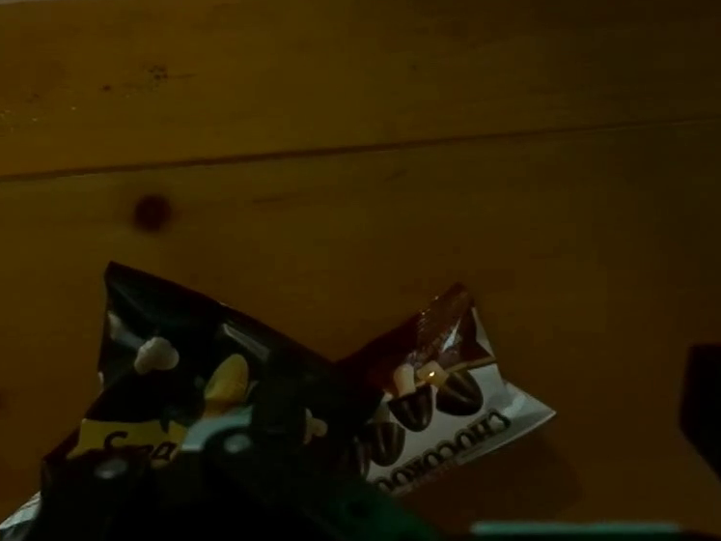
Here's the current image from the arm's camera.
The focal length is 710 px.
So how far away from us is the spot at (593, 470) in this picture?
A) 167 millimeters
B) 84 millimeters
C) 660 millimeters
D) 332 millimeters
D)

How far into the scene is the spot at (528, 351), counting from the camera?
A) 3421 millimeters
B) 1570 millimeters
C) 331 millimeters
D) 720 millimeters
C)

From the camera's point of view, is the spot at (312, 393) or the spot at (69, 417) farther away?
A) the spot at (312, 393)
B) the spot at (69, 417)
B)

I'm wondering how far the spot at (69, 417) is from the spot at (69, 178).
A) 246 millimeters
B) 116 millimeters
B)

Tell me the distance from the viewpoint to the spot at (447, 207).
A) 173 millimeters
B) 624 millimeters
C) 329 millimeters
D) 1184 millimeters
C)

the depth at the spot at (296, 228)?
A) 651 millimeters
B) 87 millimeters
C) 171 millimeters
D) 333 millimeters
D)

